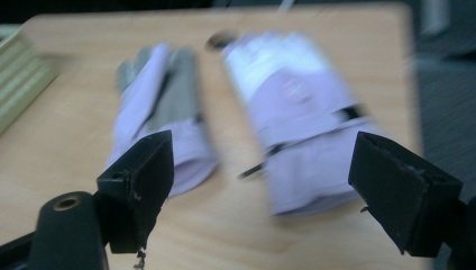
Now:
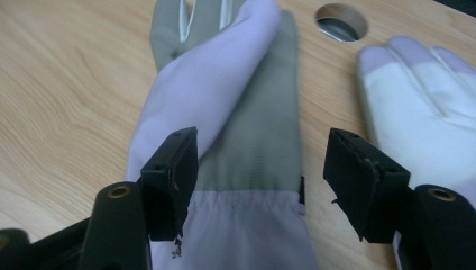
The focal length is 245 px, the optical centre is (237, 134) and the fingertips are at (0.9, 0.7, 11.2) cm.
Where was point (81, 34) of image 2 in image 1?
[86, 99]
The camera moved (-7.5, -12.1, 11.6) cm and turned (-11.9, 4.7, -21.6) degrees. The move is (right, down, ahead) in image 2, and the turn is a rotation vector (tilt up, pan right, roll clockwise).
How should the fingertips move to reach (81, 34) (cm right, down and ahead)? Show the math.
In image 1: (86, 99)
Lens distortion: small
Without the rotation = (86, 99) rotated by (11.9, -4.7, 21.6) degrees = (81, -24)
Parallax in y = -24 - 34 = -58 px
Pixels from centre = -24 - 134 = -158 px
Depth = (focal length * move down - pixels from centre * move ahead) / parallax = (245 * (-12.1) - (-158) * 11.6) / (-58) = (-2964.5 - (-1832.8)) / (-58) = -1131.7 / (-58) = 19.5 cm
Right of the camera ≈ -12.6 cm
Down from the camera ≈ -8.1 cm
From the fingertips = (right, down, depth) - fingertips = (-12.6, -8.1, 19.5) - (0.9, 0.7, 11.2) = (-13.5, -8.8, 8.3) cm
Between the fingers? no
